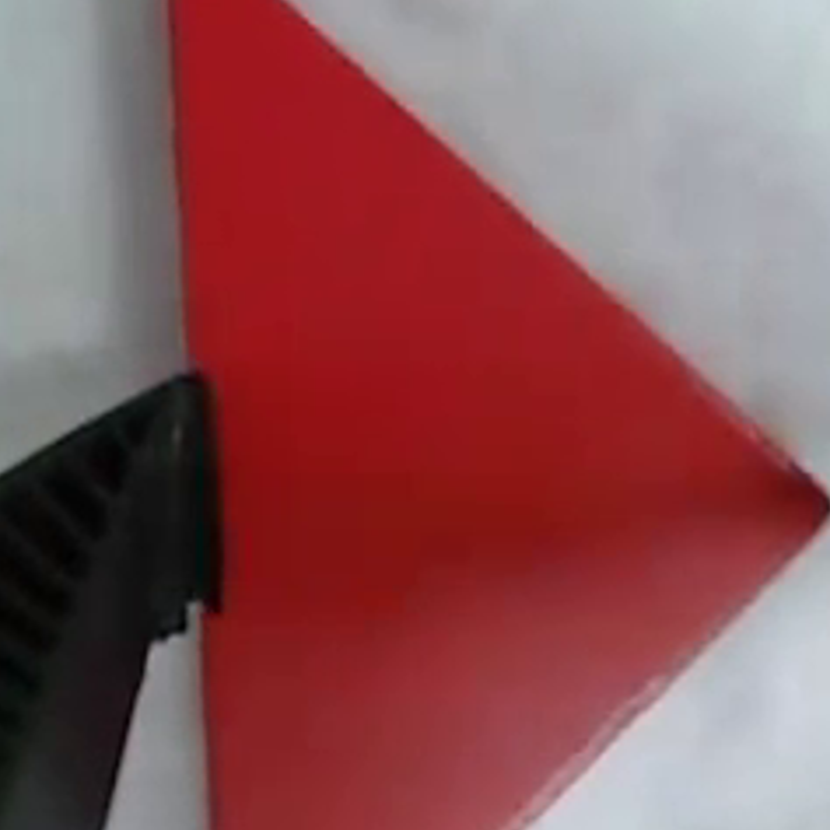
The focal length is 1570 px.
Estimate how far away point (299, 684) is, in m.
0.129
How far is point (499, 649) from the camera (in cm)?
12.7
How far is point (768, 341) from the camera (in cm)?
13.1
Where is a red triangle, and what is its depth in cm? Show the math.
Pixel: (499, 509)
Opposite edges: (225, 471), (767, 443)
Size in pixels = sqrt((767 - 225)^2 + (471 - 443)^2) = 543 px
Physical size ≈ 4.3 cm
Depth = focal length * physical size / size in pixels = 1570 * 4.3 / 543 = 12.4 cm
